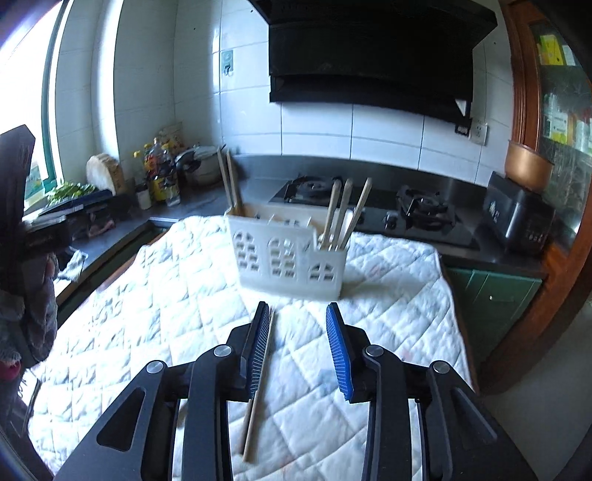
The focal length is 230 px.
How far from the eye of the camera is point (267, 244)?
0.341m

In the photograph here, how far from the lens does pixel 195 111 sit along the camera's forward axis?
987 mm

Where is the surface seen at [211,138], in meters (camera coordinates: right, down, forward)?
(-0.451, -0.610, 1.064)

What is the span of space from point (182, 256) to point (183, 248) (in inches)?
1.48

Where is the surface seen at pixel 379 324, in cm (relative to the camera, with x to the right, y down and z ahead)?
(13.5, 11.6, 33.4)

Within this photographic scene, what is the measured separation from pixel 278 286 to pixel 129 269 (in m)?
0.388

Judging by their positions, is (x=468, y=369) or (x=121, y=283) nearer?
(x=468, y=369)

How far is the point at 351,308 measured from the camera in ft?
1.204

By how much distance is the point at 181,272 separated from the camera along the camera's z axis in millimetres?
444

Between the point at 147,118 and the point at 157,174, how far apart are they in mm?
399

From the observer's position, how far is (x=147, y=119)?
0.837 meters

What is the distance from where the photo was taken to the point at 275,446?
0.607 ft

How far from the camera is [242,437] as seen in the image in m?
0.190

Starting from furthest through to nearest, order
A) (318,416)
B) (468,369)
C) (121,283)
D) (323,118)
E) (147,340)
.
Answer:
(323,118), (121,283), (147,340), (468,369), (318,416)

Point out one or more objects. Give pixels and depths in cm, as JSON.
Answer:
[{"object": "quilt", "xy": [148, 315], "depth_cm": 33.9}, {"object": "caddy", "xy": [284, 259], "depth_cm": 34.9}]

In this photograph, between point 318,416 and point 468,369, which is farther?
point 468,369

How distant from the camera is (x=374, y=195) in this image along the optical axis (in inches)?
34.93

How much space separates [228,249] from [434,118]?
0.999 m
